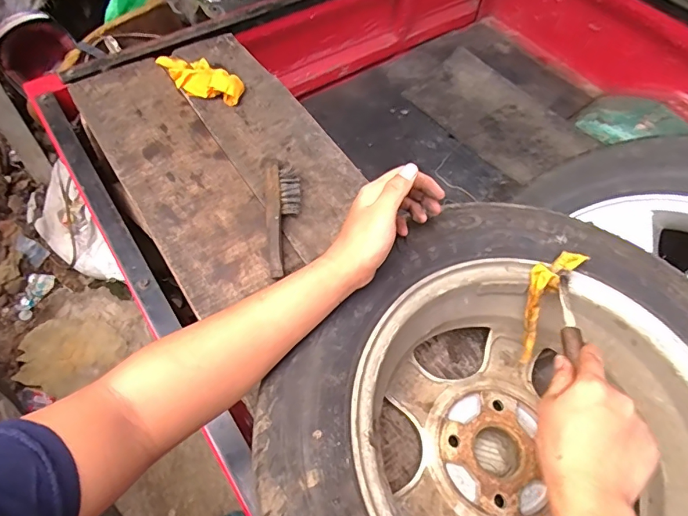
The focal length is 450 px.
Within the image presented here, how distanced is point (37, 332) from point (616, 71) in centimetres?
195.1

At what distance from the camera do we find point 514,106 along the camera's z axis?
4.259ft

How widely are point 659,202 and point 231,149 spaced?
643mm

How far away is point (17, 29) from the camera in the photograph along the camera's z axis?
1173mm

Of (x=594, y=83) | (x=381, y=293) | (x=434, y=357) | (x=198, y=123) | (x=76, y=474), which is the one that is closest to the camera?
(x=76, y=474)

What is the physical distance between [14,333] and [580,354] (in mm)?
1572

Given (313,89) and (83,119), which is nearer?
(83,119)

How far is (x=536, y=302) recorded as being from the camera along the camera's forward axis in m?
0.507

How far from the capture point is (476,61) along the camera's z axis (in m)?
1.366

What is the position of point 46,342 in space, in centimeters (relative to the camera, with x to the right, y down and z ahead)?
(-96.6, 27.5, 138.0)

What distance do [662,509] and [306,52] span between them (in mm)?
1196

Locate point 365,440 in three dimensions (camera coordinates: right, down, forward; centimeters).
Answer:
(1.8, 16.0, 39.8)

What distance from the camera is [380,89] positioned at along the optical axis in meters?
1.304

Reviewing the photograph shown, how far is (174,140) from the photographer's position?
2.368 feet

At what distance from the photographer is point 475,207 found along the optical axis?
53.4 cm

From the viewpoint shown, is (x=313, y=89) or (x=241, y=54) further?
(x=313, y=89)

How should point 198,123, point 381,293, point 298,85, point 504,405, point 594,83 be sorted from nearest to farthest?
point 381,293 < point 504,405 < point 198,123 < point 298,85 < point 594,83

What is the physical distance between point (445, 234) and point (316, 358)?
202 millimetres

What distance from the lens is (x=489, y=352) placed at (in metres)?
0.584

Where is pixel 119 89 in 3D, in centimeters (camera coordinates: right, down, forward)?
(-39.3, -29.6, 75.6)

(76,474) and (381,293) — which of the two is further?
(381,293)

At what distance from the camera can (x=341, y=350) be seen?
16.73 inches

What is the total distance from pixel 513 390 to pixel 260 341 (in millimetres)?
330
